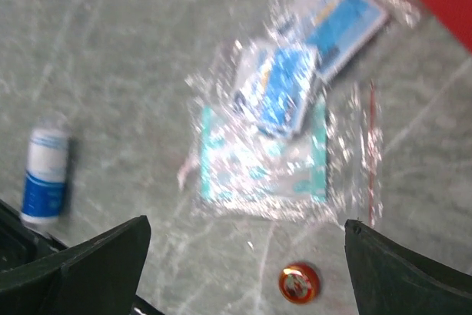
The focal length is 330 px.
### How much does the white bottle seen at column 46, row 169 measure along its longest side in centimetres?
12.2 centimetres

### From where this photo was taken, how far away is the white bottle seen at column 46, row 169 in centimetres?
29.0 centimetres

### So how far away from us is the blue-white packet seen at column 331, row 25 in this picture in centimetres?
19.1 centimetres

